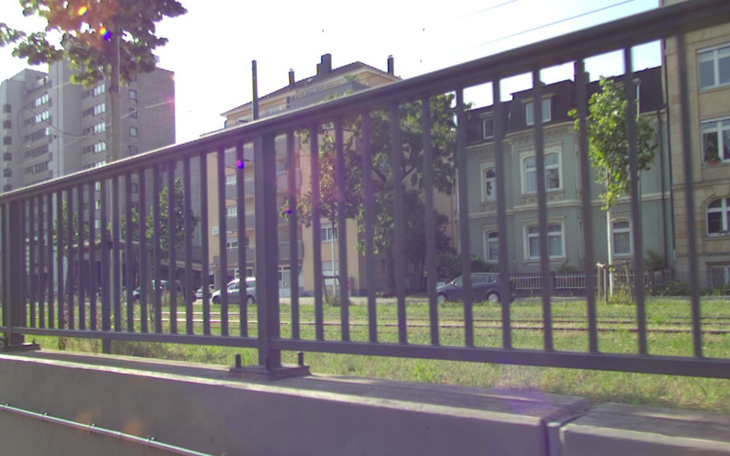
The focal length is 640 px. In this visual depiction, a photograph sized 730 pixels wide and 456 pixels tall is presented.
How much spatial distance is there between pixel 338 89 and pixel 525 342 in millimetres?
5279

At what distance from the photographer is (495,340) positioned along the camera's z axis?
22.0 feet

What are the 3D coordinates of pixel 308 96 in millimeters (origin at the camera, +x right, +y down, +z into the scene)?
(-196, -442, 2233)

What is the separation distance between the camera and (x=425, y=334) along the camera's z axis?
817 centimetres

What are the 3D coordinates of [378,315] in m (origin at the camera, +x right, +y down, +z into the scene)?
(0.28, 1.90, 14.17)

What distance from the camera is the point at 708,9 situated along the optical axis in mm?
1623

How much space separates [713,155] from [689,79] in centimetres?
20

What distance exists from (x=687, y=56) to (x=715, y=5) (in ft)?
0.40

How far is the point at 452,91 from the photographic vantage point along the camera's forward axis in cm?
199

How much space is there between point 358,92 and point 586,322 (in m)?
8.99

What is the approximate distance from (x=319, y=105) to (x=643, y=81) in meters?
1.04

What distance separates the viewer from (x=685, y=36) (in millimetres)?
1612

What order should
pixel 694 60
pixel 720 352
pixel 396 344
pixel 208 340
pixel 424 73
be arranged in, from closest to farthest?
pixel 694 60
pixel 424 73
pixel 720 352
pixel 396 344
pixel 208 340

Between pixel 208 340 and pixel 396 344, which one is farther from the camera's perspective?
pixel 208 340

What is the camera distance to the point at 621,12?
168cm

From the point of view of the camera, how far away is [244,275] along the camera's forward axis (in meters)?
2.42

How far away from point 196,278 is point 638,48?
1.89 metres

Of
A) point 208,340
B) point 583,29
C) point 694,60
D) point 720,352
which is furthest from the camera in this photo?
point 208,340

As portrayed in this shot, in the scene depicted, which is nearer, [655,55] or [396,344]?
[655,55]

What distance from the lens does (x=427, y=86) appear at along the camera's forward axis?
2087mm

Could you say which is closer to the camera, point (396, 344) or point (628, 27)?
point (628, 27)

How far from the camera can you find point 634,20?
1.68 metres

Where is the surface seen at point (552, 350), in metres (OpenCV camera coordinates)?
(1.61, 1.03, 5.57)
